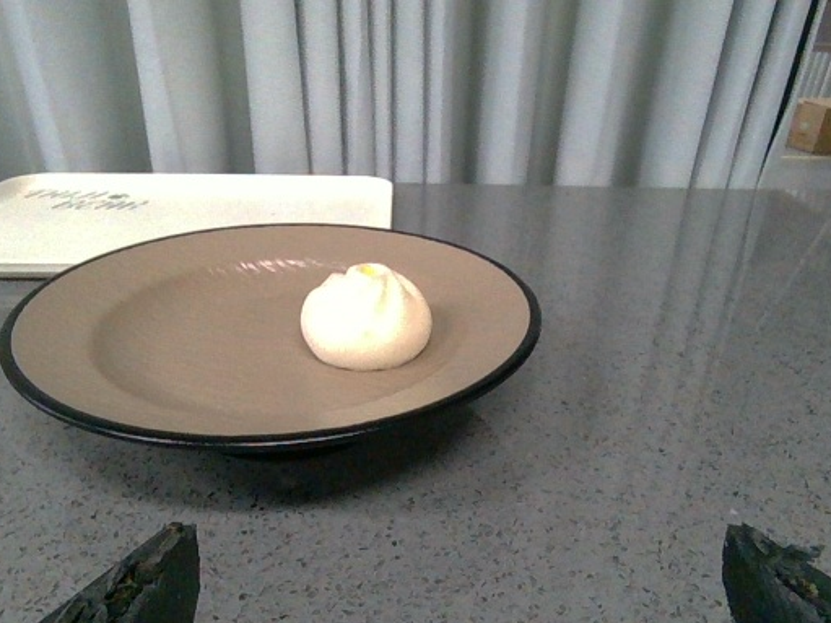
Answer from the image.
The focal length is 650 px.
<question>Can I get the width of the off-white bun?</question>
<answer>2.2 in</answer>
